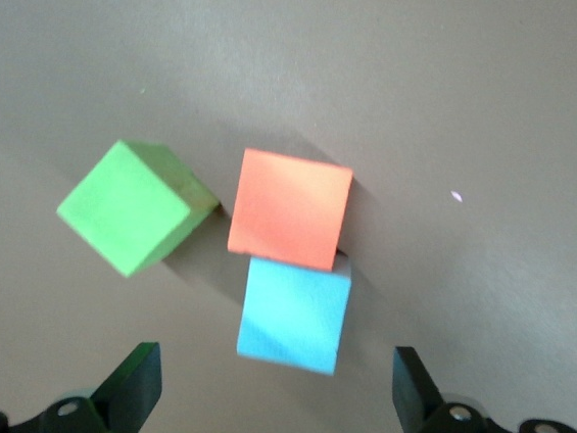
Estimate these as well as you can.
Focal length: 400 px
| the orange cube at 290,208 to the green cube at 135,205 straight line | 0.092 metres |
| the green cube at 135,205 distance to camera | 0.235 metres |
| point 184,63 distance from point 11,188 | 0.165 metres |
